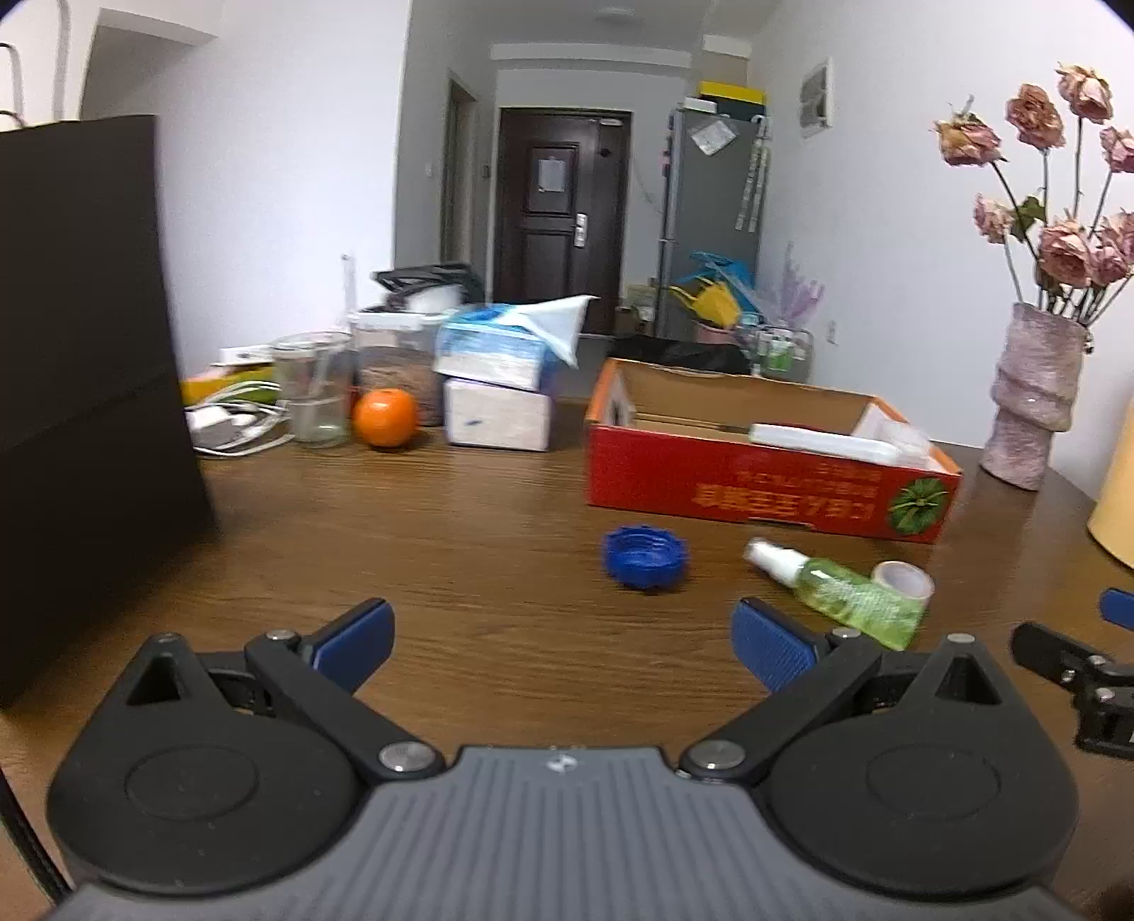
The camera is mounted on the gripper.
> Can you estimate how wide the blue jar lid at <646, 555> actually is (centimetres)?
5.6 centimetres
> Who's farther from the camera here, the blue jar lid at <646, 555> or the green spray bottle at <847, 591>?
the blue jar lid
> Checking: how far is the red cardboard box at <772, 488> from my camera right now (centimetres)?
39.4 centimetres
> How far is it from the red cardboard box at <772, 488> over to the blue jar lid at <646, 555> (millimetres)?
125 millimetres
